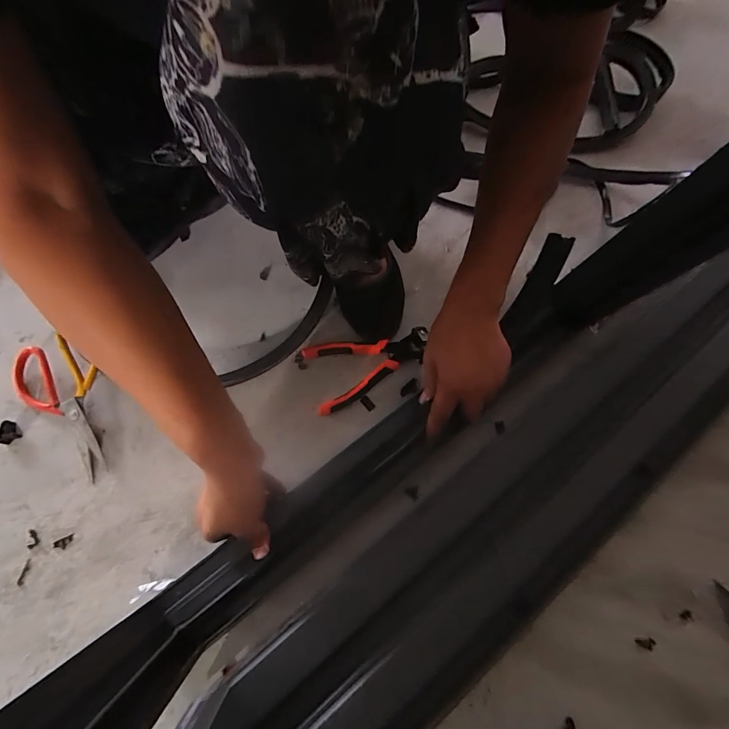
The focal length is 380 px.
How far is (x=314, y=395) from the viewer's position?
0.497 m

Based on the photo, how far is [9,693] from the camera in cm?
37.5

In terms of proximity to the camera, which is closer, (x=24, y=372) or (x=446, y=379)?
(x=446, y=379)

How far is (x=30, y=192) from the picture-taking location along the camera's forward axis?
22.8 cm

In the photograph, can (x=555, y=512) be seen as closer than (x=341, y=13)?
No

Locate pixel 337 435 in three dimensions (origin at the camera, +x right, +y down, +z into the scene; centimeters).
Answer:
(-3.4, 8.8, 47.7)

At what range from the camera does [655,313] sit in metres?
0.474

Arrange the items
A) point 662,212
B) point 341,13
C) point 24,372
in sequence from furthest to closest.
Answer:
point 24,372, point 662,212, point 341,13

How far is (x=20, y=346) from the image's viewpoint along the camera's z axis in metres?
0.517

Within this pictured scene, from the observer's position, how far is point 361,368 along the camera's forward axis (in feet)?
1.648

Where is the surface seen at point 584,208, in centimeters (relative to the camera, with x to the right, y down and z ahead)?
(36.9, -26.2, 63.7)

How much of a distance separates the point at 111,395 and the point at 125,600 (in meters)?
0.236

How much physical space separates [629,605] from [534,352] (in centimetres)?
28.9

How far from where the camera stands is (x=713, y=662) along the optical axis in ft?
1.290

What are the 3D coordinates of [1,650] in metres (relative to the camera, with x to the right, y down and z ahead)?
(-0.377, 0.298, 0.396)

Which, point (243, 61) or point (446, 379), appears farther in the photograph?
point (446, 379)

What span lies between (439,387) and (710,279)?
0.416m

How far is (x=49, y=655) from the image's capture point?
38.7 cm

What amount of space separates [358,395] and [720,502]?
46.6 centimetres

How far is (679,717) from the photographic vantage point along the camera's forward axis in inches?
14.84

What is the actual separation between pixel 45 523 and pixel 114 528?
8.3 centimetres

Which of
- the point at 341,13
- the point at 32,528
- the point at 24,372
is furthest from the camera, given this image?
the point at 24,372

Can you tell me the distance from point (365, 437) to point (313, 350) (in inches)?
5.45
